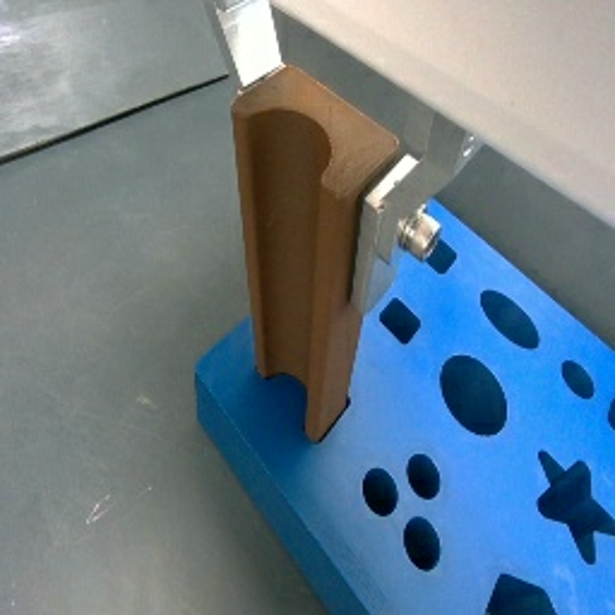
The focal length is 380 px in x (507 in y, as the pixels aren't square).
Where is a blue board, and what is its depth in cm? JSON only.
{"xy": [469, 469], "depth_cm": 20.7}
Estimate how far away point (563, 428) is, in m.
0.231
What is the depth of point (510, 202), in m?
0.309
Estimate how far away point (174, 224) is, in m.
0.331
